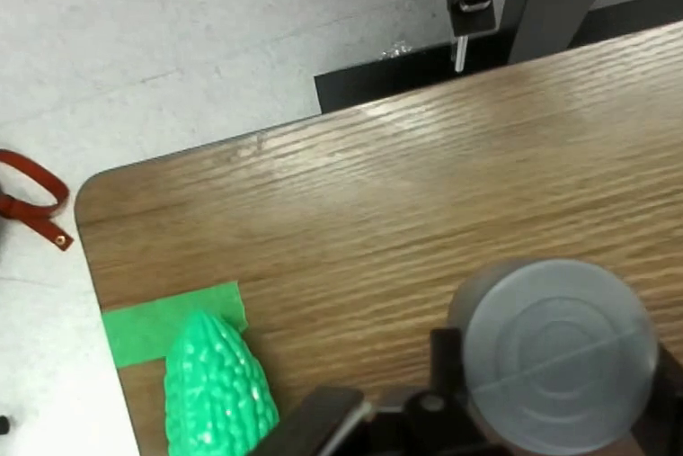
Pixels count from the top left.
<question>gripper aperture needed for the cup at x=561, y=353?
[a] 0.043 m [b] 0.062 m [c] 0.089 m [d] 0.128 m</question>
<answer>a</answer>
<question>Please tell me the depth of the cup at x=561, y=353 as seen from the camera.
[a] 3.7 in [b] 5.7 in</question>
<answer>b</answer>
